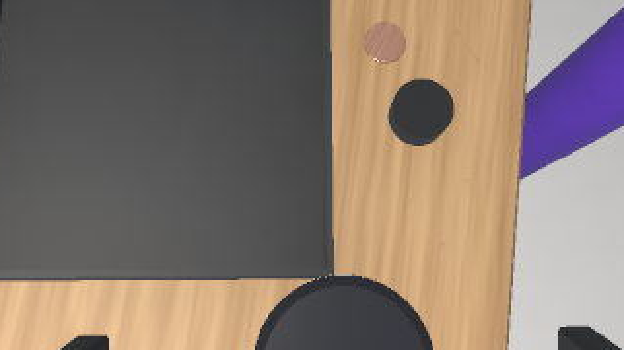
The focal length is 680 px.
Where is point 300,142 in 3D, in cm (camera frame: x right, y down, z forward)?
(-0.6, -1.8, 37.7)

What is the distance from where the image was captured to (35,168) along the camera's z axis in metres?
0.374

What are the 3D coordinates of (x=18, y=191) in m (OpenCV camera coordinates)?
(-0.159, 0.009, 0.372)

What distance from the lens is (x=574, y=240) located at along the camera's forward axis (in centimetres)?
117.2

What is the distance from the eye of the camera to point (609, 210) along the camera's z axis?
1181 mm

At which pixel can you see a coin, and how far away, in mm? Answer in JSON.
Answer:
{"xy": [385, 43], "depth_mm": 389}

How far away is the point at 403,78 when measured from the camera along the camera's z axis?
0.387m

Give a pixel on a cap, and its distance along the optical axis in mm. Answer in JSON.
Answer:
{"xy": [420, 111], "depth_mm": 363}

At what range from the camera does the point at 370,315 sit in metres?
0.245

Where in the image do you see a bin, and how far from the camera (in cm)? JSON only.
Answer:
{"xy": [127, 43], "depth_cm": 38.6}

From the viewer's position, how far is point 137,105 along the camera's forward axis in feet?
1.247

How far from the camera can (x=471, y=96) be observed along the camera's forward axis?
38.6cm

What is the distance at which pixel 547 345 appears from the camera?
114.2 cm
